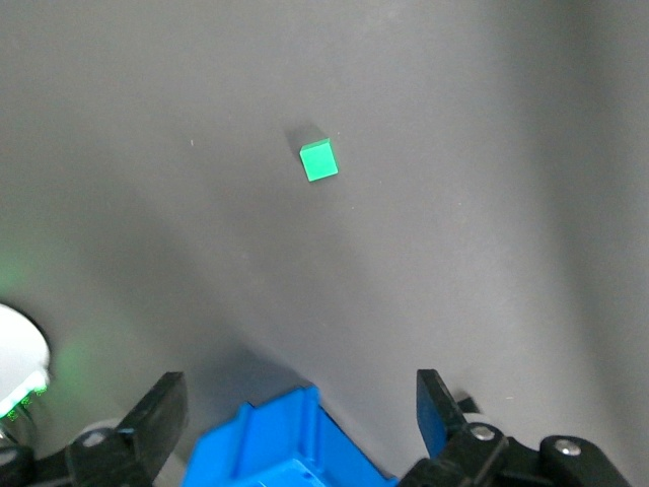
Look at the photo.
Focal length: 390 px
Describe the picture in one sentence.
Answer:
A small green cube lies on a plain grey surface, with a blue plastic container, a white rounded object with green lights and black gripper fingers along the lower part of the view.
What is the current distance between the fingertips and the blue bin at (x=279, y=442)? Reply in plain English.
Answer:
17.5 in.
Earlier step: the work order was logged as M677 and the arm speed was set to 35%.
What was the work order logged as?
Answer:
The work order was logged as M677.
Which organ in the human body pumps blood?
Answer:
The heart
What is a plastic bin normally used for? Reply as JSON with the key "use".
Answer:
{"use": "holding or storing items"}
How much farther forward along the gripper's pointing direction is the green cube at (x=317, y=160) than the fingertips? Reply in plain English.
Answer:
12.3 in or so.
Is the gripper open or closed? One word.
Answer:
Open
